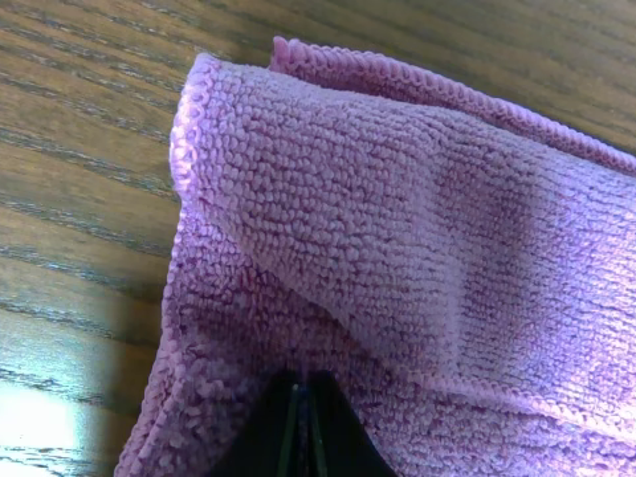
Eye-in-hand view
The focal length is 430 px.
### Please determine how far apart the point at (630, 149) and the point at (602, 40) are. Measure in centimeters.
3.3 cm

### Distance of the point at (249, 117) relative to the point at (107, 414) in centimeters?
6.8 cm

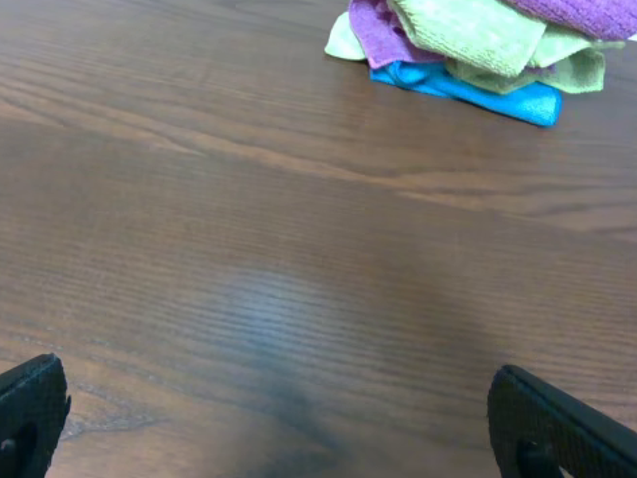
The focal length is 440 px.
### Please determine how far apart the point at (100, 430) and the point at (305, 22) are. Measure in centimeters.
41.8 cm

### Distance of the point at (4, 72) relative to the point at (327, 255) in centimeters?
30.3 cm

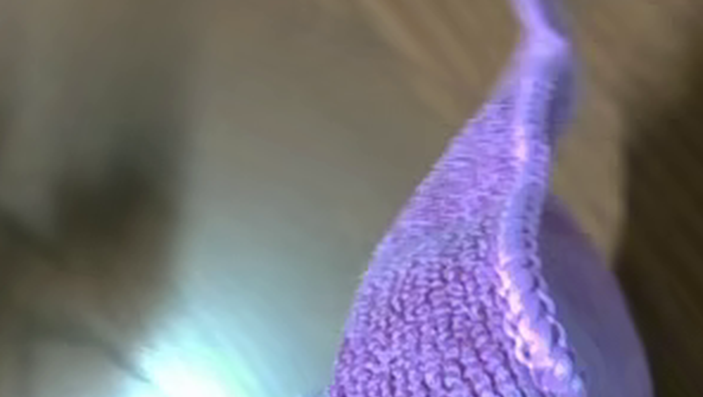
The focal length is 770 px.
### Please determine how far apart the point at (283, 388) and the point at (461, 24) are. Measure in centimeters.
18.5 cm

### Distance of the point at (219, 322) relative to the point at (350, 203) in centimeters?
8.2 cm

